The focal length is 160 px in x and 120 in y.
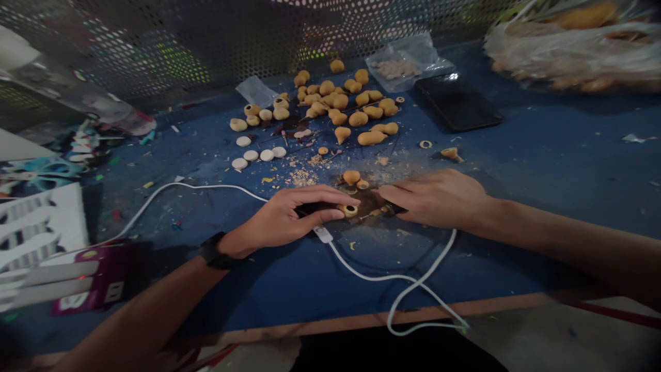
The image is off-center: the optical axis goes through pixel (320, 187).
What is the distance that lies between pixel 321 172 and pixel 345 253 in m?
0.157

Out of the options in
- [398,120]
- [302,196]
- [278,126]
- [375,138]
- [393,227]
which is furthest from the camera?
[278,126]

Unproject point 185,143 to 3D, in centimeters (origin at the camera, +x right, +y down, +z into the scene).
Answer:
(-28.0, -12.2, 33.9)

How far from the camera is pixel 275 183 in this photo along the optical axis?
26.9cm

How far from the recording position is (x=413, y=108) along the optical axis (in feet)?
0.973

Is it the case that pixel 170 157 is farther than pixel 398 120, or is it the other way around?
pixel 170 157

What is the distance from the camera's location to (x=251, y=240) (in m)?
0.177

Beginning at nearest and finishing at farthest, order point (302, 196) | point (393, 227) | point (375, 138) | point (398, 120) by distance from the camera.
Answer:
point (302, 196) < point (393, 227) < point (375, 138) < point (398, 120)

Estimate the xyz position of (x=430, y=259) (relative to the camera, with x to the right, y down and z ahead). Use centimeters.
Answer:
(13.1, 11.2, 19.6)

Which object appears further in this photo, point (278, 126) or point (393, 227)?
point (278, 126)

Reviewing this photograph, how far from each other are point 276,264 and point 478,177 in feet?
1.055

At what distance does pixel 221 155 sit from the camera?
312mm

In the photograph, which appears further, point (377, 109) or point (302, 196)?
point (377, 109)

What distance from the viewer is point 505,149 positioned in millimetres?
244

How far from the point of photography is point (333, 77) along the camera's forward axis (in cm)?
36.4

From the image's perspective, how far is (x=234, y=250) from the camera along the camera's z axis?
0.179 meters

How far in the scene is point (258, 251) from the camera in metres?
0.225

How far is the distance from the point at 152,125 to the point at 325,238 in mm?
487

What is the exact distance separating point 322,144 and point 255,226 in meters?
0.205

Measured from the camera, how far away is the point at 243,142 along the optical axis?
1.010 ft

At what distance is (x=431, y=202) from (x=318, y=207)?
0.141 m

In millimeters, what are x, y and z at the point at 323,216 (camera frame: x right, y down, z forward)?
(4, 44, 187)

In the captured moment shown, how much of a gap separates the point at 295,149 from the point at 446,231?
10.82 inches
